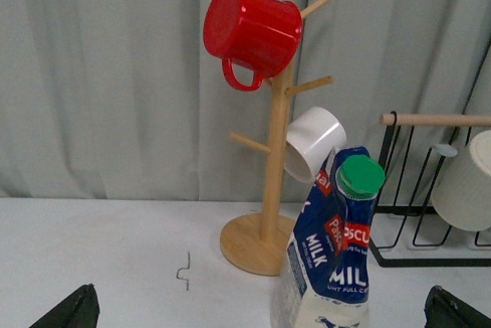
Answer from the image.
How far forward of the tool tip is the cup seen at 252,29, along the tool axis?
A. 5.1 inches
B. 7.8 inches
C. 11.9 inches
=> C
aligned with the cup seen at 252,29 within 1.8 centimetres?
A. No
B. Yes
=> A
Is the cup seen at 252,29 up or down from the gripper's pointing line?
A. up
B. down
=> A
